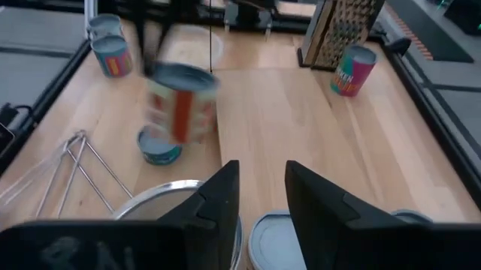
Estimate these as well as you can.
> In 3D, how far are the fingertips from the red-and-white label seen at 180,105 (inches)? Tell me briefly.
It's 5.0 in.
